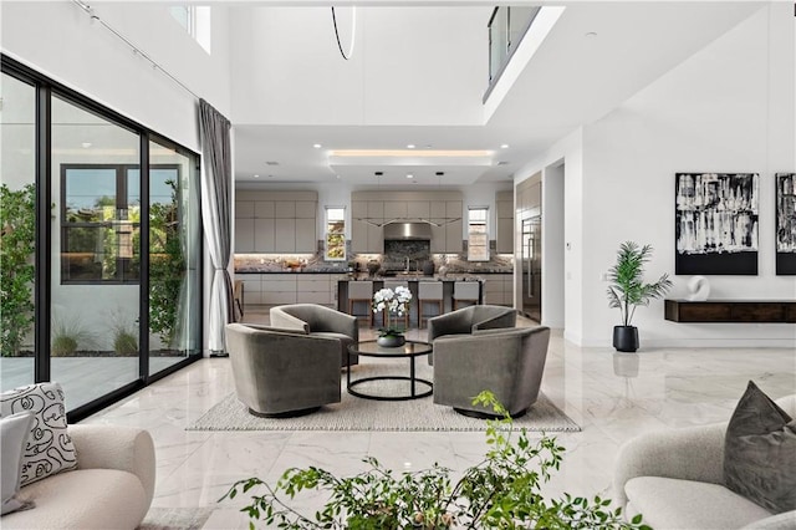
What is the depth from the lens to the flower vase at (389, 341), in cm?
486.3
